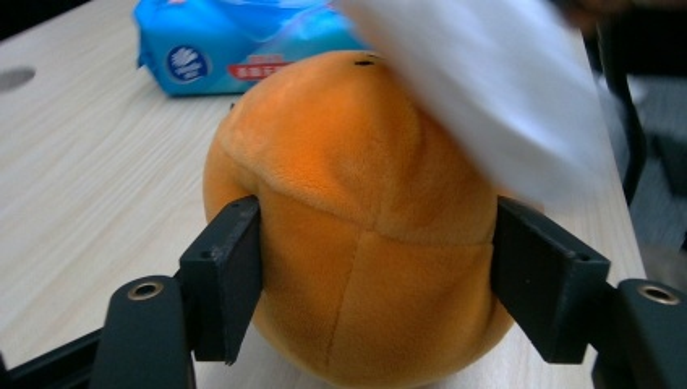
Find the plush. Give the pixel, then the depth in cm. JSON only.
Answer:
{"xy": [357, 201], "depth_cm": 7.8}

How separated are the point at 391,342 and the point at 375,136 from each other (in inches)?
1.90

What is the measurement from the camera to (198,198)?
220mm

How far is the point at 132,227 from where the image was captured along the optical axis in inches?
8.13

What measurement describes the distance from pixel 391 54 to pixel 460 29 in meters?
0.014

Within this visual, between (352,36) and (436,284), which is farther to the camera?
(352,36)

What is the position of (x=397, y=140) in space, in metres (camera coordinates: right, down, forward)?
(0.012, -0.012, 0.077)

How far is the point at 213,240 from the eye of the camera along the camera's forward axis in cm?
7.1

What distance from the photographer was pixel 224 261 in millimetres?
66

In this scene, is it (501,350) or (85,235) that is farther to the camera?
(85,235)

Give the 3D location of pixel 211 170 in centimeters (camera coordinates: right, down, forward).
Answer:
(-3.7, -0.7, 9.9)

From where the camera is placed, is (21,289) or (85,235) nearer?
(21,289)

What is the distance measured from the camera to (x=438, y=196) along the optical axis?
78mm

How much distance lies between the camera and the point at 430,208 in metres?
0.078

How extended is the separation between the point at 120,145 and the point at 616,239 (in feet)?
1.067

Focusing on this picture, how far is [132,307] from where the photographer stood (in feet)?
0.193

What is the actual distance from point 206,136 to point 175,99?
0.065 metres

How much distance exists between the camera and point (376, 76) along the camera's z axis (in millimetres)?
83
